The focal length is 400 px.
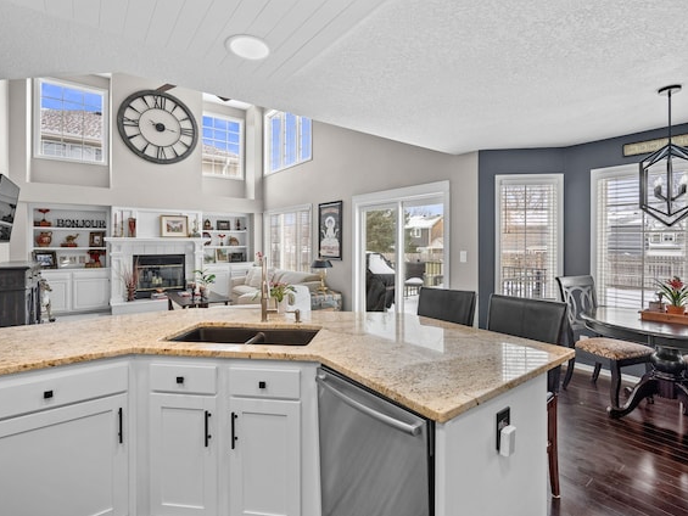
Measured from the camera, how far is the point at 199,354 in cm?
180

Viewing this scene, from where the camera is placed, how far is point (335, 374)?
1645 millimetres

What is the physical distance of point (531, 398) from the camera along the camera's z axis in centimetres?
157

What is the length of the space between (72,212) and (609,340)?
27.9 ft

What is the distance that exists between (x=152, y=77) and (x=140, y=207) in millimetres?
5791

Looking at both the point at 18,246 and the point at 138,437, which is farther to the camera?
the point at 18,246

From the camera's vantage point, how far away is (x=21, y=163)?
657 cm

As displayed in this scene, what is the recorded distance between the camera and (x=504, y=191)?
454cm

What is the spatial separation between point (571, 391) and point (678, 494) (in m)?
1.55

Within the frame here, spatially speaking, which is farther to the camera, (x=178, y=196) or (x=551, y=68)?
(x=178, y=196)

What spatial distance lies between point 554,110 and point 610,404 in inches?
97.2

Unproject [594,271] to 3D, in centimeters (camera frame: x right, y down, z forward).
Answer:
(272, 15, 423)

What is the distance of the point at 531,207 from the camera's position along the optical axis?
4.52 m

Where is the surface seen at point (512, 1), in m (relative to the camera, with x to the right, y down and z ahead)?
(0.75, -1.14, 1.75)

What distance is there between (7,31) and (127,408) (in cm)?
191

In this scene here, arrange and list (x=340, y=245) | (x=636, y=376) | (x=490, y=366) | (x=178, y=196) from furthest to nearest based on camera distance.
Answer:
(x=178, y=196) → (x=340, y=245) → (x=636, y=376) → (x=490, y=366)

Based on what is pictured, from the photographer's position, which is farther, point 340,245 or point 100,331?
point 340,245

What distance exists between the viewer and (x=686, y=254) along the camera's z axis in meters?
3.61

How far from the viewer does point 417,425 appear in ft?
4.02

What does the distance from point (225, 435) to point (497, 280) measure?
362 cm

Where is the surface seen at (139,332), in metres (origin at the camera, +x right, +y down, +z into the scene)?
(-1.09, 0.40, 2.15)

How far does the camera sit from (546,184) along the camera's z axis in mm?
4501

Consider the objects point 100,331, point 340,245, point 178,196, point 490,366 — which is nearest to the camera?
point 490,366
